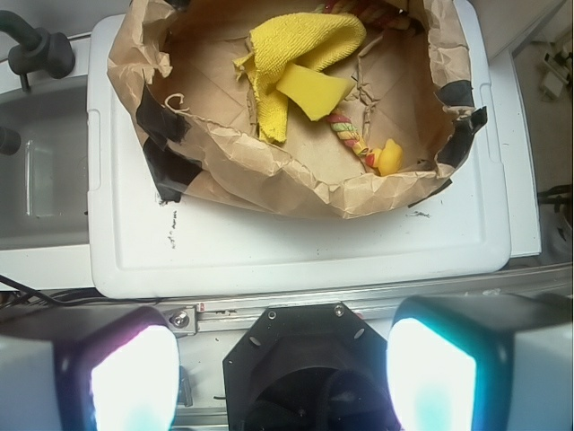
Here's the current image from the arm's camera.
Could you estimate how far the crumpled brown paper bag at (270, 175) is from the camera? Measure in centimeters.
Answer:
17.4
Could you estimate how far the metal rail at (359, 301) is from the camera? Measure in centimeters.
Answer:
28.5
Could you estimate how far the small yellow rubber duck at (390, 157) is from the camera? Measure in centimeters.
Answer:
26.3
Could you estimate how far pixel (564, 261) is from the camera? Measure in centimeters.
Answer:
28.9
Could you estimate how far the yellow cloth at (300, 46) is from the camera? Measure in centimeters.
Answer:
23.9
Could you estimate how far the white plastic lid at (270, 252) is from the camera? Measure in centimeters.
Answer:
28.7
